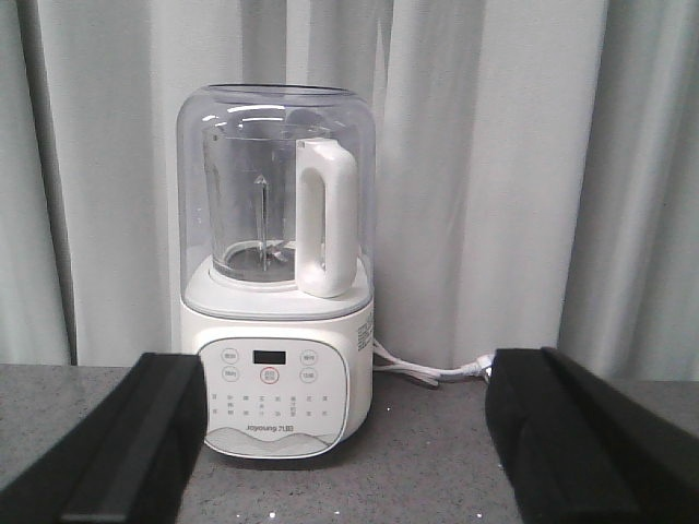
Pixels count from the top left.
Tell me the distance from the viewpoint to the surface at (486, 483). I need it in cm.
Approximately 53.6 cm.
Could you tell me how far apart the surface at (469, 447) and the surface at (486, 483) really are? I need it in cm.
Approximately 5.1 cm.
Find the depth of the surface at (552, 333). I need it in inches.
Approximately 27.5 in.
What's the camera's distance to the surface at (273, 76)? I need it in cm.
Approximately 62.5 cm.
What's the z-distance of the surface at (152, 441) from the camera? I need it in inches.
Approximately 3.2 in.
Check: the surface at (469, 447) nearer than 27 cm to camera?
No.
